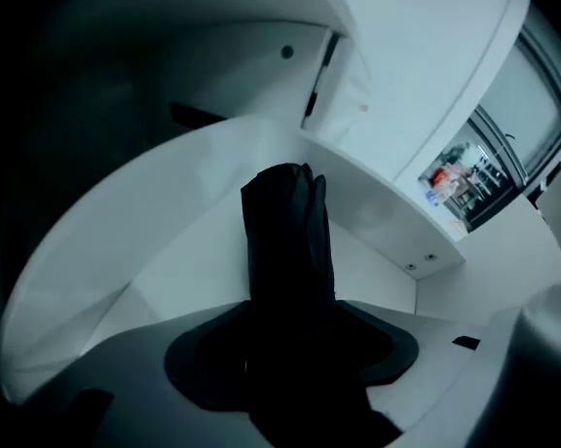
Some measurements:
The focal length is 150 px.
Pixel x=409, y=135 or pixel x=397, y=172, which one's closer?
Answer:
pixel x=409, y=135
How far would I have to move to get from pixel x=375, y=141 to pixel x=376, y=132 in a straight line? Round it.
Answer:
2 inches
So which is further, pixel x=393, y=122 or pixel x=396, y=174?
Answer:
pixel x=396, y=174
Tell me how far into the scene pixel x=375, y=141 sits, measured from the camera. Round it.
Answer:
25 inches
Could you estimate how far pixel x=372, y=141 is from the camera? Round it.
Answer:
25 inches
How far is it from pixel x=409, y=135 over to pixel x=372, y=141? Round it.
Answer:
8 inches
